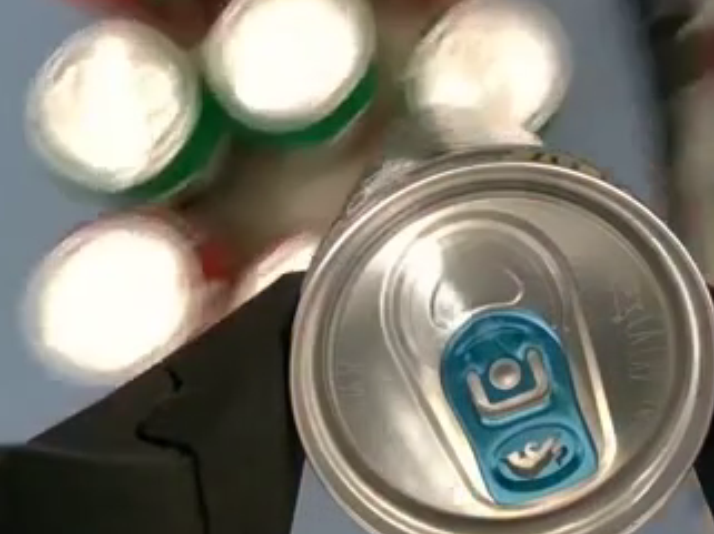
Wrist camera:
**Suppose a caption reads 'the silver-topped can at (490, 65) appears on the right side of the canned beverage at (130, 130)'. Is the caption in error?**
no

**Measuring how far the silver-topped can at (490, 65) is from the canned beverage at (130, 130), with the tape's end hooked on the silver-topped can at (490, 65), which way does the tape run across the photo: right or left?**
left

